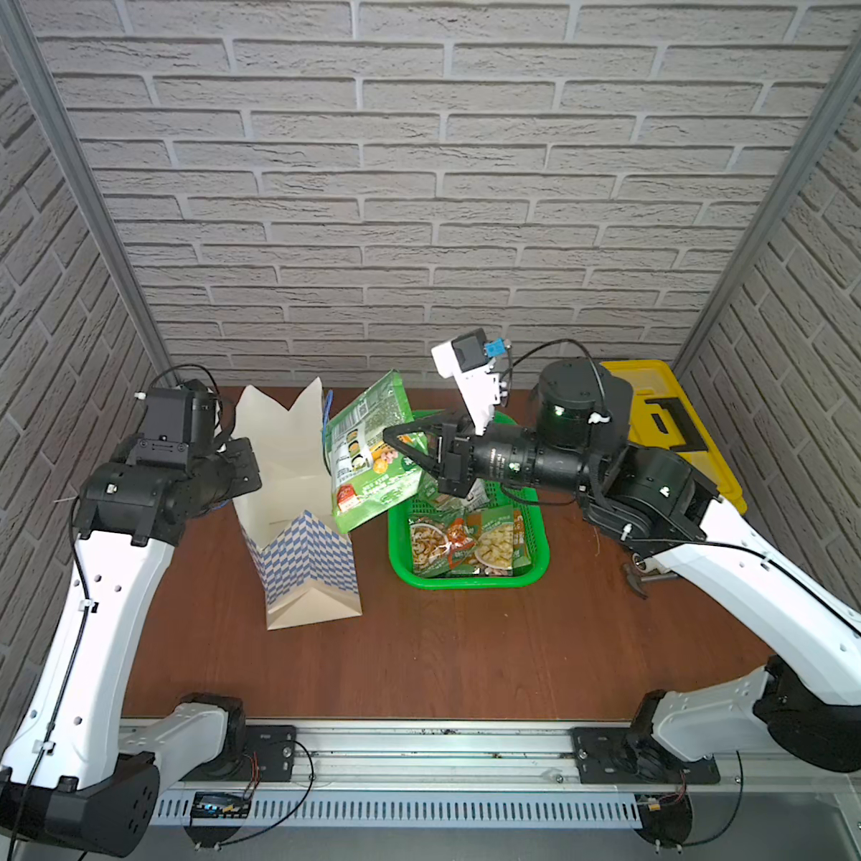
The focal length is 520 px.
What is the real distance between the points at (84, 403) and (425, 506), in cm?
64.5
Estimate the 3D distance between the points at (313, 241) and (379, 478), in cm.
62.8
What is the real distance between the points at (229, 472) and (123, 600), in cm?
20.3
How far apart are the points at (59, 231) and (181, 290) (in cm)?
24.9
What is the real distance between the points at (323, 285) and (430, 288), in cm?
21.8
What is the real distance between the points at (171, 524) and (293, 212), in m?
0.689
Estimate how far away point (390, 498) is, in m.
0.534
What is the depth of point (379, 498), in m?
0.534
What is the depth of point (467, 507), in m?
0.986
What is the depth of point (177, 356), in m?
1.209
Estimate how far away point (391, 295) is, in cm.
108.2
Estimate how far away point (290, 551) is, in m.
0.681
